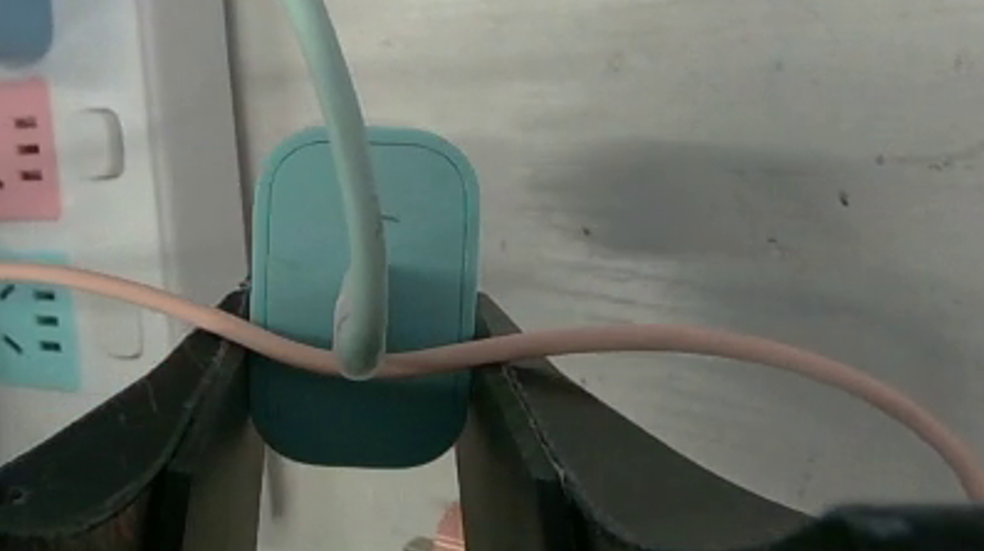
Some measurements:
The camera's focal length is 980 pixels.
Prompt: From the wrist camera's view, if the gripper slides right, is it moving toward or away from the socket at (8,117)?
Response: away from

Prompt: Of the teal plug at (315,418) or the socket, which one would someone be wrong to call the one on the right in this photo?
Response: the socket

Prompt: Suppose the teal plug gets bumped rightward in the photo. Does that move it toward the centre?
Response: yes

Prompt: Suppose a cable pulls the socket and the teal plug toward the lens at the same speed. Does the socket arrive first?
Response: no

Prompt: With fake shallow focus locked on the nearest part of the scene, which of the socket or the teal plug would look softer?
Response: the socket

